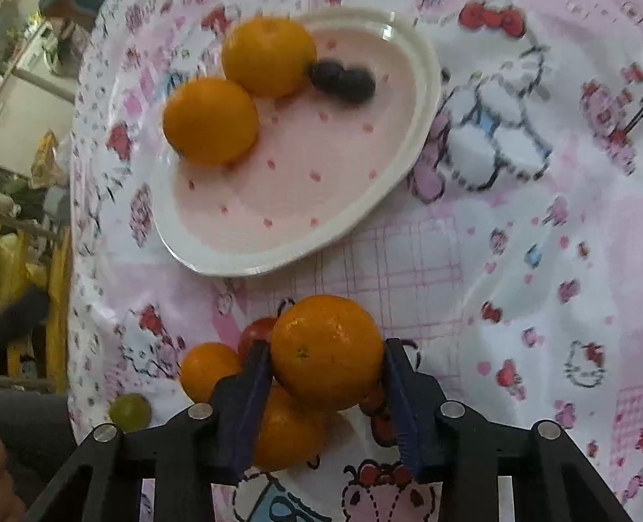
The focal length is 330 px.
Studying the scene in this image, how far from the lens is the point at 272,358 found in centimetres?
11.2

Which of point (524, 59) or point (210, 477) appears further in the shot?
point (524, 59)

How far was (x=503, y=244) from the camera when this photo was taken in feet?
0.395

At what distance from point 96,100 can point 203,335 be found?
40.0 cm

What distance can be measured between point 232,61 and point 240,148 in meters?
0.060

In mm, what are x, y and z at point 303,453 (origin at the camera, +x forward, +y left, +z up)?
(109, 7, -72)

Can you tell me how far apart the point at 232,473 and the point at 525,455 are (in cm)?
6.9

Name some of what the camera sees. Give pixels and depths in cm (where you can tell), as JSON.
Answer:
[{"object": "pink-and-white plate", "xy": [393, 159]}, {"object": "bed", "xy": [609, 229], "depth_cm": 10.1}, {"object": "green grape", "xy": [129, 410], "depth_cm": 18.2}, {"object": "red cherry tomato", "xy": [259, 332]}]

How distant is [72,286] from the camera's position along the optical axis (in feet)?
0.851

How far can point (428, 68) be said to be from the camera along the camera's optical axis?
5.44 inches

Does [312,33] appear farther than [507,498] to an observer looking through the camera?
Yes

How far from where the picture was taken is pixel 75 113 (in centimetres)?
34.0

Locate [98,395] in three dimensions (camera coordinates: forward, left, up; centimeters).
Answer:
(21.8, 19.0, -11.4)

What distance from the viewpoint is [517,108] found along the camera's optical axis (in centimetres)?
12.7

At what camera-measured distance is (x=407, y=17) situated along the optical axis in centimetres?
17.3

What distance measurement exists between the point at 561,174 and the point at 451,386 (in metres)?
0.101

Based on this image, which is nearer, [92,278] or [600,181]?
[600,181]

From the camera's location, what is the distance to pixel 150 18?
0.328 m
